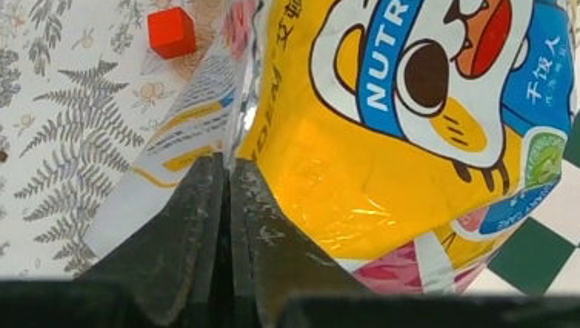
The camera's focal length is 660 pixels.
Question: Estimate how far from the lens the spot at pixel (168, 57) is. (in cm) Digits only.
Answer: 45.3

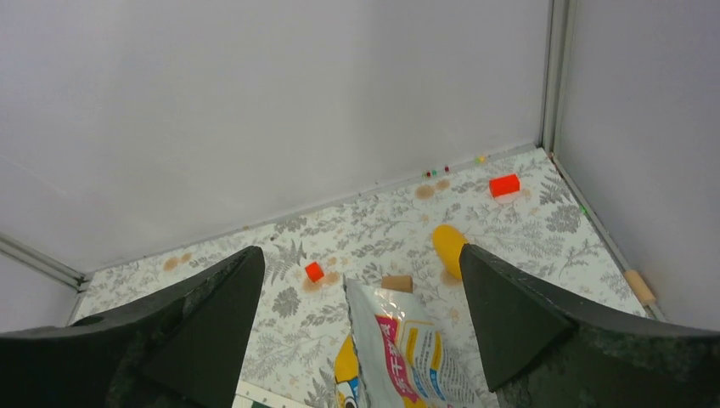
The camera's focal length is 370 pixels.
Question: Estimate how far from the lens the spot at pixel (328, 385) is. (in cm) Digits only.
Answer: 57.9

